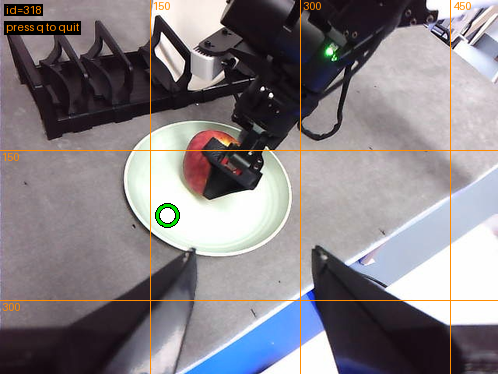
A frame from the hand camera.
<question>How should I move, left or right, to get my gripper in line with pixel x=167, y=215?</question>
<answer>left</answer>
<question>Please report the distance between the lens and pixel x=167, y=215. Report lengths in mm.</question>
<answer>400 mm</answer>
